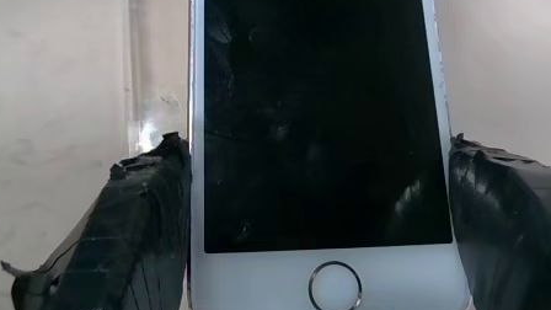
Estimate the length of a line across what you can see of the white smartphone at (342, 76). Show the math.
True size ≈ 5.5 cm
Edge pixels: (190, 85), (442, 71)
Size in the image = √((442 − 190)² + (85 − 71)²) = 252 px
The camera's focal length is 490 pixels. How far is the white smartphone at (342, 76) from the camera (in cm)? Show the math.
Depth = focal length × true size / size in the image = 490 × 5.5 / 252 = 10.7 cm
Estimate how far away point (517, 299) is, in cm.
7.0
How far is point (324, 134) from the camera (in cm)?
10.0
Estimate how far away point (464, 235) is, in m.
0.092
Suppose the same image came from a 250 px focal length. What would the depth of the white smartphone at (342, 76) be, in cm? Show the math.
Depth = focal length × true size / size in the image = 250 × 5.5 / 252 = 5.5 cm
